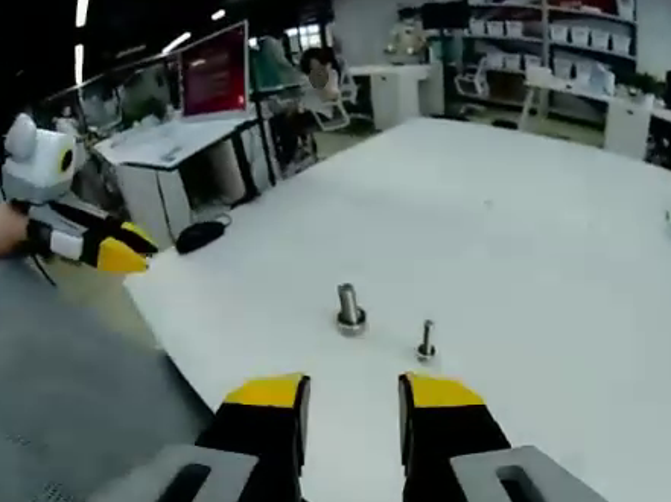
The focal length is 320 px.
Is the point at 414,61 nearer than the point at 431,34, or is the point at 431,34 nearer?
the point at 431,34

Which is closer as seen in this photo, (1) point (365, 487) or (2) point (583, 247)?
(1) point (365, 487)

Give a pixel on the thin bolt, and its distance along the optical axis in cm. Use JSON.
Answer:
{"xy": [426, 343], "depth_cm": 32.7}

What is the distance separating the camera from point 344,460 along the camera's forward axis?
0.256 m

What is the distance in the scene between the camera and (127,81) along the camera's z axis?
3.513 meters

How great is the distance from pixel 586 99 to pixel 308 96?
4.000 m

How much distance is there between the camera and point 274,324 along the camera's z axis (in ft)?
1.366

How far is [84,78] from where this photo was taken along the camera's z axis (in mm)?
3605

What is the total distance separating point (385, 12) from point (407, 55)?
1.193 m

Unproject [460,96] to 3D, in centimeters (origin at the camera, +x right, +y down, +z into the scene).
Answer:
(173.2, -212.2, 386.3)

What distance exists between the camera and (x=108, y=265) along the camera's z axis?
0.240m

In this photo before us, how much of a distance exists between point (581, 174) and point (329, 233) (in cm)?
68.8

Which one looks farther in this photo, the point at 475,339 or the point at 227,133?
the point at 227,133

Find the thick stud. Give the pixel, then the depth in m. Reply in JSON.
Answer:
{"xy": [350, 309], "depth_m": 0.372}

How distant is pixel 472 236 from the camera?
1.676ft

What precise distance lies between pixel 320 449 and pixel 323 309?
19.6 cm

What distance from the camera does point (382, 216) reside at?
1.988ft

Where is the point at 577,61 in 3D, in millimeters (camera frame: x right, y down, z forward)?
(3539, -2703, 3082)

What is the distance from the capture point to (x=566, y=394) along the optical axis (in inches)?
9.99
